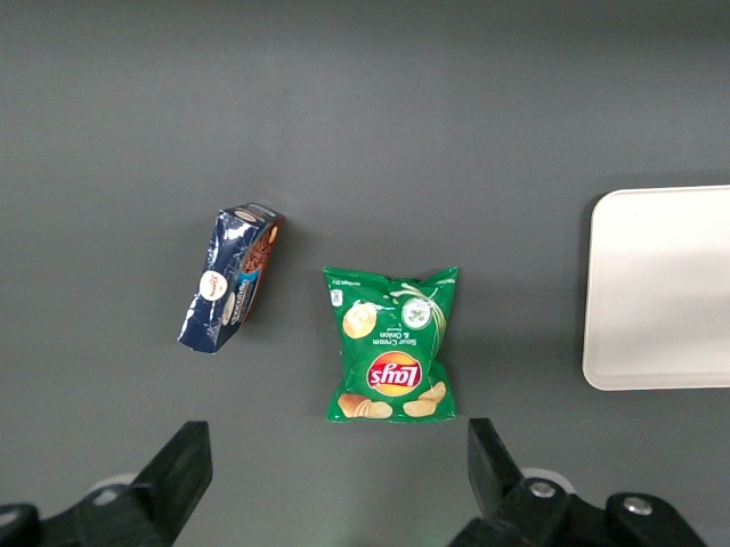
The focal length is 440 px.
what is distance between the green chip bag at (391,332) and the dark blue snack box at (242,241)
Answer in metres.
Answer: 0.196 m
